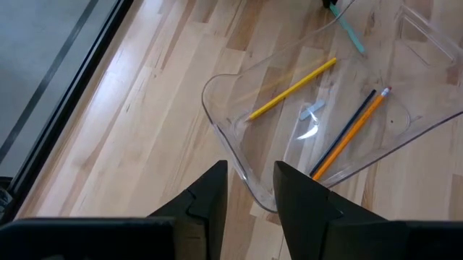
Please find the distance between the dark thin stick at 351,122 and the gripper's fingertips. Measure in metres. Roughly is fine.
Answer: 0.28 m.
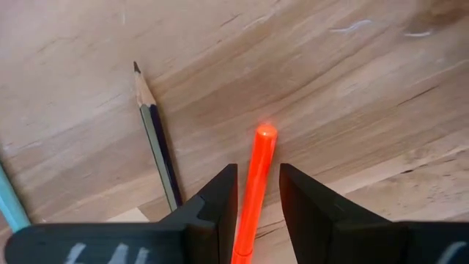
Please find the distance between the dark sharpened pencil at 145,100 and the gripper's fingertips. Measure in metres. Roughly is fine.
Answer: 0.06 m.
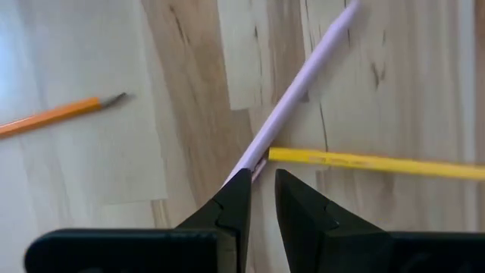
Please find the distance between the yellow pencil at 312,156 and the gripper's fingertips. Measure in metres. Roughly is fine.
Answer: 0.04 m.
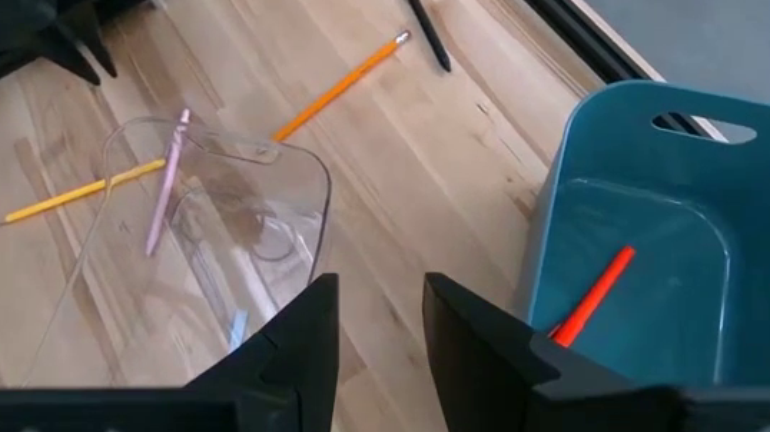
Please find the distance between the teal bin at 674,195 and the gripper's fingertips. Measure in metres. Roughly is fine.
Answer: 0.38 m.
